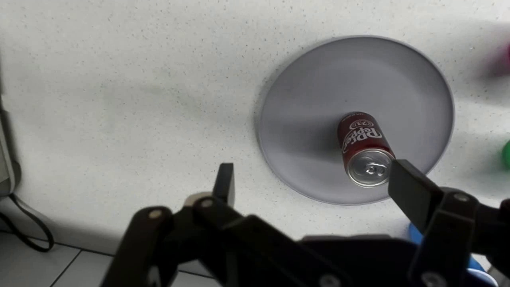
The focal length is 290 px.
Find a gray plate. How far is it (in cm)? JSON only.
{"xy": [365, 74], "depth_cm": 38.7}
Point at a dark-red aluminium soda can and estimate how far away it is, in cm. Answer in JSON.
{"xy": [367, 152], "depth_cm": 32.3}
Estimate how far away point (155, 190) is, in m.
0.542
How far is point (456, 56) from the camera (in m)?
0.364
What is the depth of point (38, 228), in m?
0.643
